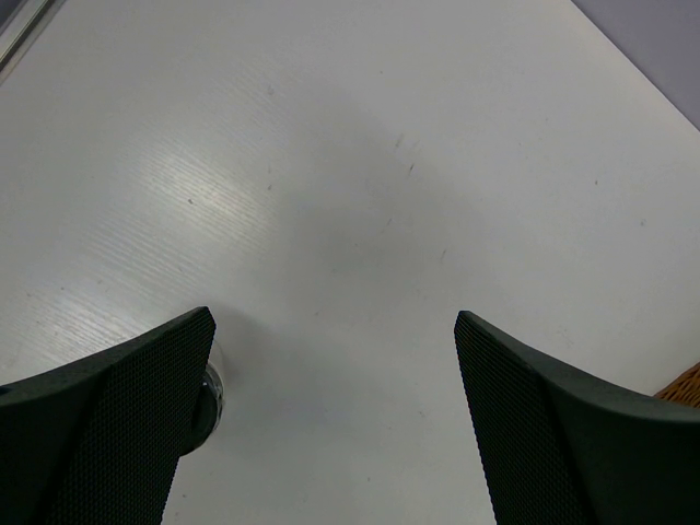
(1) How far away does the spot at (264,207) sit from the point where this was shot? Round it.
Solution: 14 in.
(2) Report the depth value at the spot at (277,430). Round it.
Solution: 14 in.
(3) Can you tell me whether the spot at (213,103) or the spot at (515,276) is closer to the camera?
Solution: The spot at (213,103).
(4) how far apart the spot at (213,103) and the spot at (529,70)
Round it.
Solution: 12 in.
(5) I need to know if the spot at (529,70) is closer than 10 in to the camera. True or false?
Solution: False.
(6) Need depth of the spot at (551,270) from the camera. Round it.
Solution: 17 in.
